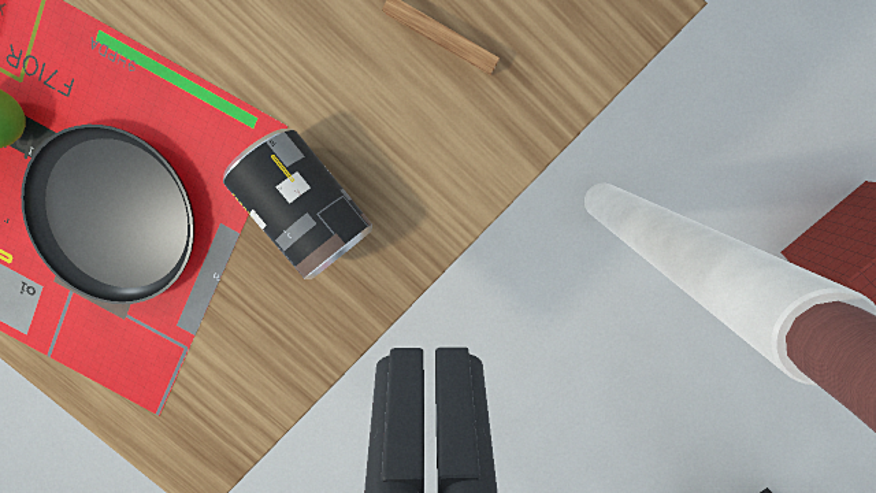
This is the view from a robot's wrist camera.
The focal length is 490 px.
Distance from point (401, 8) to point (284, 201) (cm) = 18.1 centimetres
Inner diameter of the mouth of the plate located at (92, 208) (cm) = 16.6 centimetres
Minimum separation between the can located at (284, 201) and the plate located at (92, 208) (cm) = 5.8 centimetres
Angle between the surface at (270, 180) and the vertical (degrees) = 77°
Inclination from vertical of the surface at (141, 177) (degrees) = 90°
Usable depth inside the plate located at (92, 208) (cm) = 1.3 centimetres
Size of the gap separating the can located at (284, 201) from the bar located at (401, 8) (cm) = 12.0 centimetres
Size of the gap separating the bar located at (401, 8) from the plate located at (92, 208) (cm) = 23.4 centimetres
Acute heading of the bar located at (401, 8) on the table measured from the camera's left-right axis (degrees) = 29°
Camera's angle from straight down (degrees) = 14°
